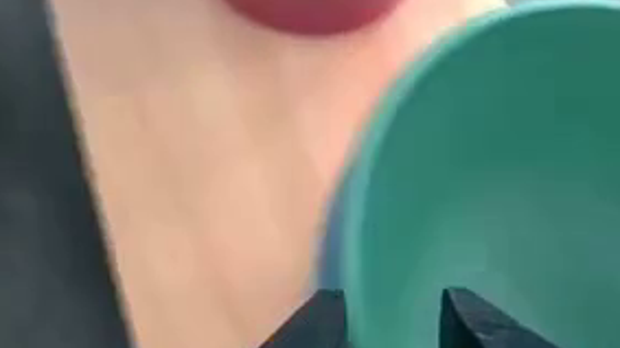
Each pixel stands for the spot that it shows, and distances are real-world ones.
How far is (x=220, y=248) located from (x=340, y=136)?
6.9 cm

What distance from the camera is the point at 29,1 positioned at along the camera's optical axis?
48.5 cm

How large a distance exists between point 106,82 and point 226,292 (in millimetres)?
105

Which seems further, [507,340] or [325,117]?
[325,117]

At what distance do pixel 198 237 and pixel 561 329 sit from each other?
5.31 inches

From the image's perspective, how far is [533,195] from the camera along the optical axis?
19.3 cm

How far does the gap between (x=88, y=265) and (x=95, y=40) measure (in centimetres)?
9.7

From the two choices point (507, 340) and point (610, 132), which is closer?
point (507, 340)

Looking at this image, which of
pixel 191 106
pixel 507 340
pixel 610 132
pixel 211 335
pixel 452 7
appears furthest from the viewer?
pixel 452 7

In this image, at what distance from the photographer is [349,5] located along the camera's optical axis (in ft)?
0.98

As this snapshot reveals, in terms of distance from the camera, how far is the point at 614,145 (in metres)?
0.19

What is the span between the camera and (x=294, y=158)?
0.945ft

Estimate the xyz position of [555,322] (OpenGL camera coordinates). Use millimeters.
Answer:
(68, -41, -193)

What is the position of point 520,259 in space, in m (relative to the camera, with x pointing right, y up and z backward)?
(0.058, -0.024, -0.195)

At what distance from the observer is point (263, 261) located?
26.5 cm

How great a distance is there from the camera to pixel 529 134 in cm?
18.5

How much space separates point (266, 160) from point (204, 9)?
0.08 meters

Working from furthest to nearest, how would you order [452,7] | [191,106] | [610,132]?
[452,7]
[191,106]
[610,132]

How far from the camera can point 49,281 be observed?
0.29m

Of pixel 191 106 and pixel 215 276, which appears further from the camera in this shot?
pixel 191 106

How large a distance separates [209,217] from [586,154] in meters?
0.14

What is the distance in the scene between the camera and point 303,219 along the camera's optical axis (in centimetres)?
27.4

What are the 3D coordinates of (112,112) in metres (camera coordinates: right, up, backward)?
(-0.078, 0.024, -0.292)
